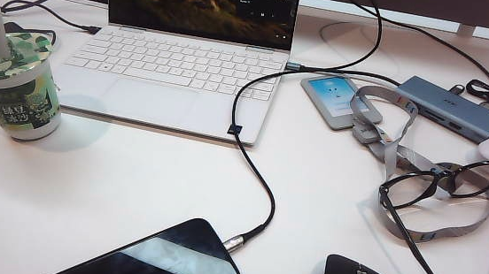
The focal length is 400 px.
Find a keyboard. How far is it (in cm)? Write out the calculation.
Pixel: (189, 63)
Edge pixels: (81, 47), (264, 75)
Apparent size = √((264 - 81)² + (75 - 47)²) = 185 px
True size ≈ 27.5 cm
Depth = focal length × true size / apparent size = 400 × 27.5 / 185 = 59.5 cm
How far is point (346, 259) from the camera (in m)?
0.331
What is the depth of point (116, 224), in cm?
37.5
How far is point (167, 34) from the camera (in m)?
0.632
